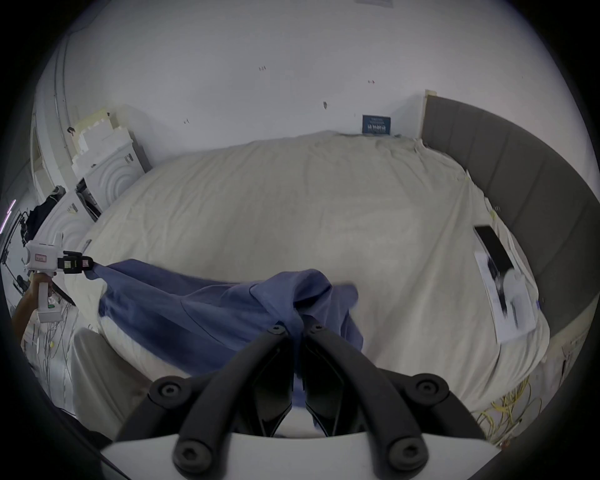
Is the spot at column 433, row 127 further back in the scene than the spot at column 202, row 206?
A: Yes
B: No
A

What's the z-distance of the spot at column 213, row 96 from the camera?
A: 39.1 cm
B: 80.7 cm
B

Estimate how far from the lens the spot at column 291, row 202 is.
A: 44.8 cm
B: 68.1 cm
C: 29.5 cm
A

